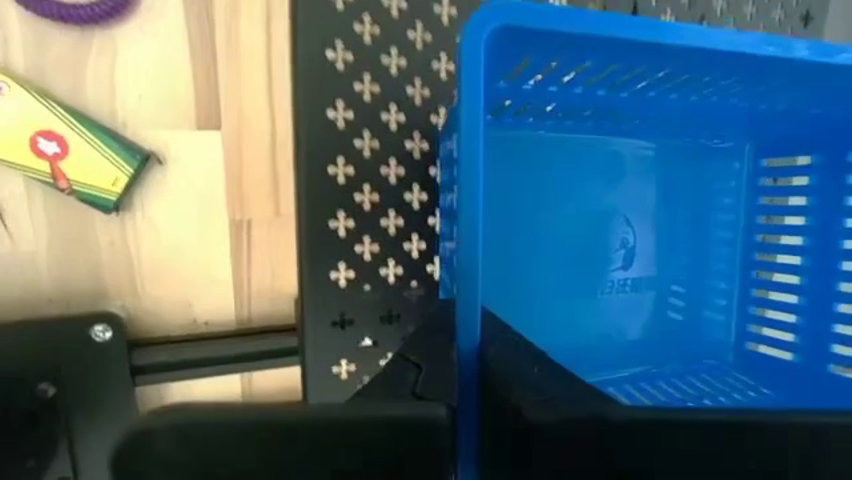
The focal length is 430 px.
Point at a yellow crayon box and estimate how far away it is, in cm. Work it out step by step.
Pixel: (60, 147)
Edge pixels: (43, 181), (78, 111)
Apparent span = √((78 − 43)² + (181 − 111)²) = 78 px
Physical span ≈ 3.8 cm
Depth = focal length × physical span / apparent span = 430 × 3.8 / 78 = 20.9 cm
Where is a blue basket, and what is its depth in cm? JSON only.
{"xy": [646, 167], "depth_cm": 18.4}
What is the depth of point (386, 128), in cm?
12.7
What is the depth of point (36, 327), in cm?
21.3
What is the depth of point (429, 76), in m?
0.13
